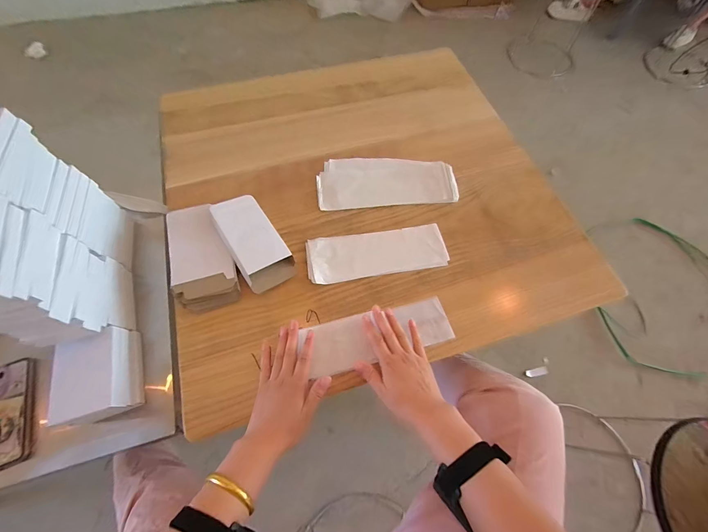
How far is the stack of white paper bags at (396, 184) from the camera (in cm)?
64.8
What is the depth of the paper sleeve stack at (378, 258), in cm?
58.0
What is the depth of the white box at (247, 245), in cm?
56.2
